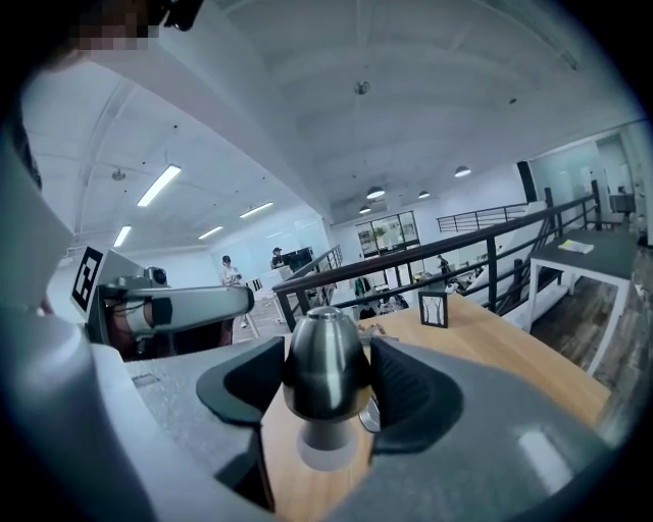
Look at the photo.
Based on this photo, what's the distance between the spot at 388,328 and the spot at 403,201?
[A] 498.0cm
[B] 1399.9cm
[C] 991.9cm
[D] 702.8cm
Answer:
[D]
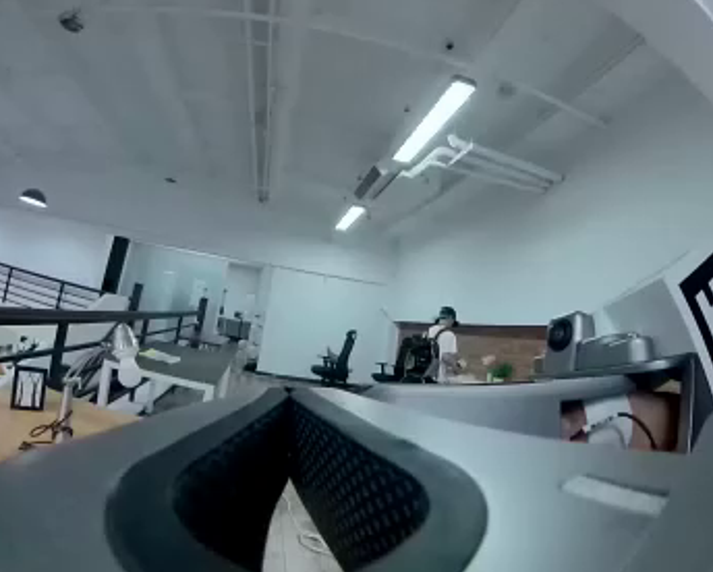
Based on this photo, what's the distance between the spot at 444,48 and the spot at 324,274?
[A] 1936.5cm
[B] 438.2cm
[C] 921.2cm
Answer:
[B]
